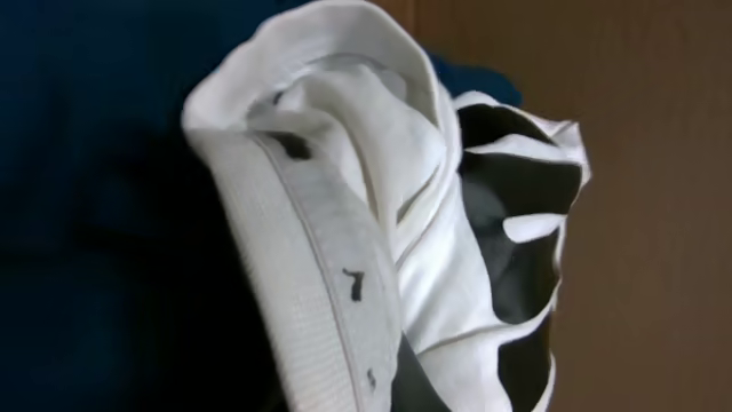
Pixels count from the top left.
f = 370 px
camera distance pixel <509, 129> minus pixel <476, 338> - 21 mm
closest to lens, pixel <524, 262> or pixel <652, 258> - pixel <524, 262>
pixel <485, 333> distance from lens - 103 mm
